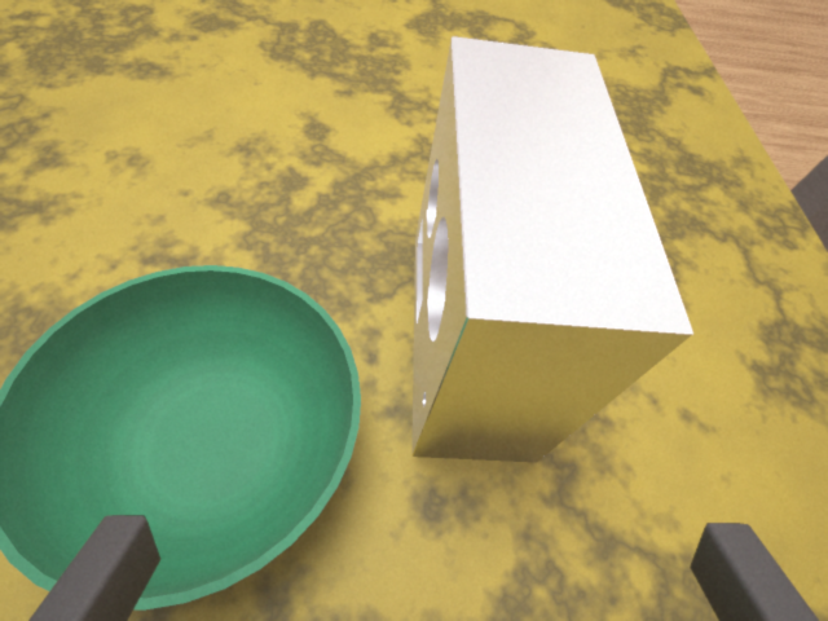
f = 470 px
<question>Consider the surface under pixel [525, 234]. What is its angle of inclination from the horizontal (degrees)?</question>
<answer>0 deg</answer>
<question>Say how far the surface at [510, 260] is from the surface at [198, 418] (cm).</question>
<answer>16.4 cm</answer>
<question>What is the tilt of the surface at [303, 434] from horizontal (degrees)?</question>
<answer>38 deg</answer>
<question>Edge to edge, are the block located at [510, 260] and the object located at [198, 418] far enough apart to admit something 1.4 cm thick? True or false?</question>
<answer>true</answer>
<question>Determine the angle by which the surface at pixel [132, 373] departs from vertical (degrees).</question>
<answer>42 deg</answer>
